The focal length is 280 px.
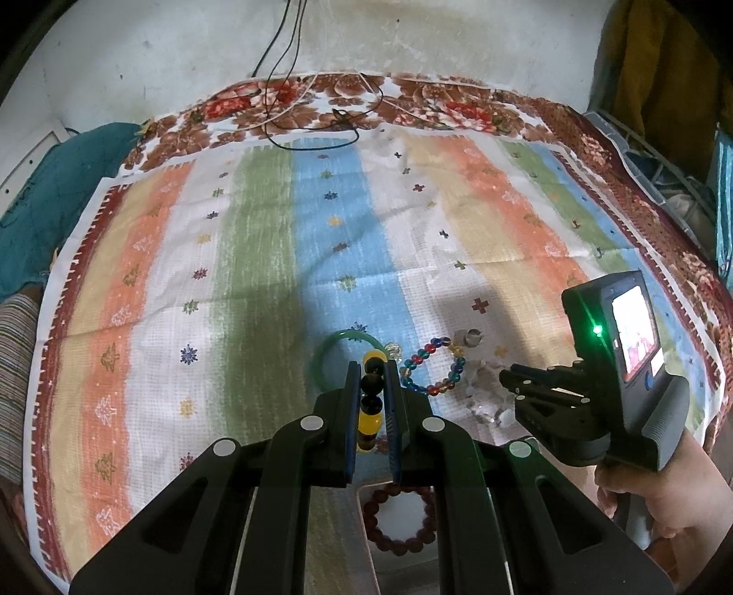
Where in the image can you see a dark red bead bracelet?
[398, 516]

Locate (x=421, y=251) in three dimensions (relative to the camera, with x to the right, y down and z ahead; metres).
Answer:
(0.063, -0.065, 0.351)

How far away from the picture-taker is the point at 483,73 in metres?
0.679

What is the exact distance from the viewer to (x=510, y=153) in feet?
1.857

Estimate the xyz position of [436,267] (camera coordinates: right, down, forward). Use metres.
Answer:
(0.080, -0.042, 0.338)

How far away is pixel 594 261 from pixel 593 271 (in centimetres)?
3.3

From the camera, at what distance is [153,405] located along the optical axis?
0.216 m

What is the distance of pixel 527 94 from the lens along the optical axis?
0.736 metres

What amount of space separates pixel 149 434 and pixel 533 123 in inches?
44.85

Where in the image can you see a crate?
(660, 168)

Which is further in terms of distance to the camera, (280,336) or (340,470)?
(280,336)

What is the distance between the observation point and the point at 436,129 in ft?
1.947

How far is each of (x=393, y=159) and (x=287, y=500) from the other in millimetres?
532

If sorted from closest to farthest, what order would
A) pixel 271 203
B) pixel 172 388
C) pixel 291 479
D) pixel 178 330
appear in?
pixel 291 479, pixel 172 388, pixel 178 330, pixel 271 203

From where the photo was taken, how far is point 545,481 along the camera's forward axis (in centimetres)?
4.7

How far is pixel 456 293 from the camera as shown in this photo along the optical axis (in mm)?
319

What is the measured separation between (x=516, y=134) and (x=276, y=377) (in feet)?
2.808

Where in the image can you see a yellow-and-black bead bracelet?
(370, 394)

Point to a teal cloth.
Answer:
[46,196]

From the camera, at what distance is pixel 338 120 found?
1.880 feet

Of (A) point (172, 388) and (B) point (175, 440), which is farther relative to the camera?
(A) point (172, 388)
